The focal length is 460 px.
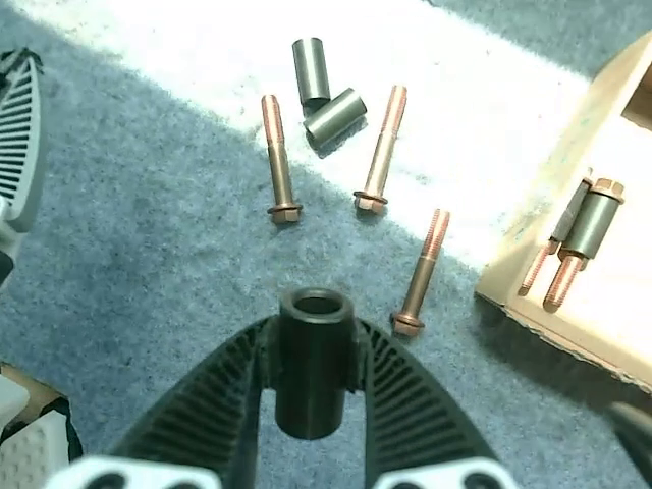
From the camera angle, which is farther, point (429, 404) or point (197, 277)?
point (197, 277)

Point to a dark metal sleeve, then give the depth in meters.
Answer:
(312,392), 0.116 meters

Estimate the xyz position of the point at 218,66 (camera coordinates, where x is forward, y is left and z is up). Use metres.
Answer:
(0.269, 0.070, 0.104)

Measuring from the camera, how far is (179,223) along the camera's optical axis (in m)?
0.271

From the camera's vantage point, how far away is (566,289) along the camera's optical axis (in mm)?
258

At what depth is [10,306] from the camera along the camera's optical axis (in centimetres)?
27.5

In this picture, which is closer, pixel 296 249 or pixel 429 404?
pixel 429 404

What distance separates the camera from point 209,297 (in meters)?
0.272

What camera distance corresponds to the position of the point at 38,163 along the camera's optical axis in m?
0.169

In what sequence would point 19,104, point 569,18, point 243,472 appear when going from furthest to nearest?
1. point 569,18
2. point 19,104
3. point 243,472

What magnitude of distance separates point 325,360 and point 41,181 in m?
0.131

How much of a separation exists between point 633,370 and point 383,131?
0.192 m

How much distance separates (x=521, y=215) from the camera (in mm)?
259

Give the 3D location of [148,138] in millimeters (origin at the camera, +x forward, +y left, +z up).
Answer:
(270, 111, 62)

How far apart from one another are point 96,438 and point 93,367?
0.141ft

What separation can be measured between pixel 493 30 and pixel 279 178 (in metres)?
0.150

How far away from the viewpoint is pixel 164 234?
271 mm

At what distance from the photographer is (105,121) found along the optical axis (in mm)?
271
